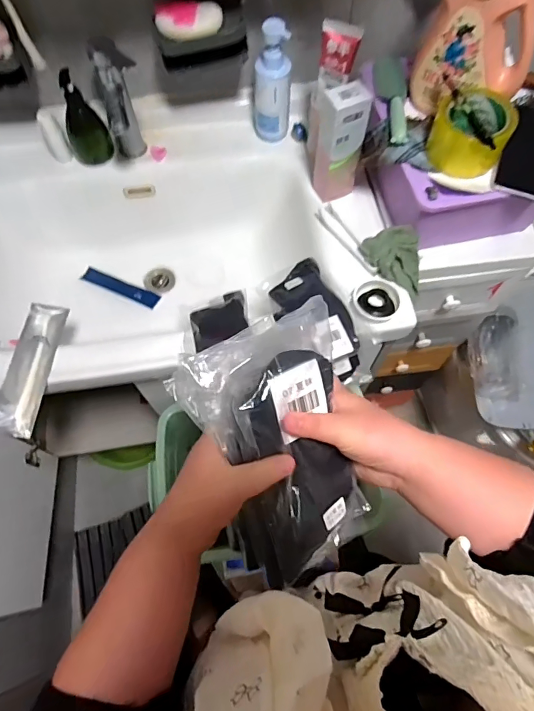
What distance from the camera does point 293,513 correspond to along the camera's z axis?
330 millimetres

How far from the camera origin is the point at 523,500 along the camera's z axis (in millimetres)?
306

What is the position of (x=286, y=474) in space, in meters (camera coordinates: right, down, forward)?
(0.014, 0.088, 0.320)

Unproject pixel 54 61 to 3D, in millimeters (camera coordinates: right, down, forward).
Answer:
(-346, -479, 707)

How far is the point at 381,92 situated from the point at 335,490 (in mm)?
621

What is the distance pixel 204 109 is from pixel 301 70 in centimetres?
19.2

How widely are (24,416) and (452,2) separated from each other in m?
0.75

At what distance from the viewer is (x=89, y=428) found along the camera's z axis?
106.8cm

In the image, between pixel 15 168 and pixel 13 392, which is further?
pixel 15 168

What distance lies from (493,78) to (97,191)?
0.66 m

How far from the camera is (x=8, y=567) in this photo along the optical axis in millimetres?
856

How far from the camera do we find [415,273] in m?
0.66

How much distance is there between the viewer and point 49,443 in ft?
3.53

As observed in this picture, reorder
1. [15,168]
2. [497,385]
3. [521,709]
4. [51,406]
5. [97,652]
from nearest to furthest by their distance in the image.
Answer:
[521,709] < [97,652] < [15,168] < [497,385] < [51,406]

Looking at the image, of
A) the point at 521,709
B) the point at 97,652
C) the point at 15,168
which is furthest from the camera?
the point at 15,168

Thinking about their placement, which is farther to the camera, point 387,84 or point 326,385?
point 387,84

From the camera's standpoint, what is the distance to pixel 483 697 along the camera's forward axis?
0.18 m

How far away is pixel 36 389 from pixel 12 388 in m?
0.03

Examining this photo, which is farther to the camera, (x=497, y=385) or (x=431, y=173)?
(x=497, y=385)

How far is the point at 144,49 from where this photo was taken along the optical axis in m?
0.73

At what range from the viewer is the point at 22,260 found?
0.79 metres

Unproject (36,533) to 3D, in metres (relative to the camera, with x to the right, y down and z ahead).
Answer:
(-0.504, 0.390, 0.950)

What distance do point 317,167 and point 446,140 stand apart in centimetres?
20.2
